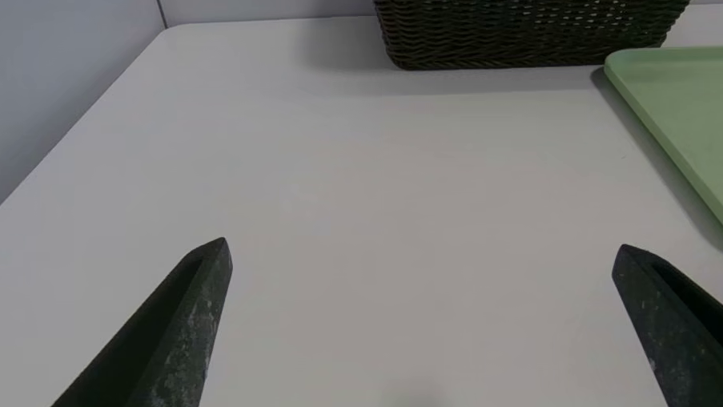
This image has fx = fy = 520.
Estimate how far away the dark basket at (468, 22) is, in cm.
42.2
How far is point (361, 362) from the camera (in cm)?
21.9
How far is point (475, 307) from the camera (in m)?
0.24
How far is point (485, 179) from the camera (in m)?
0.32
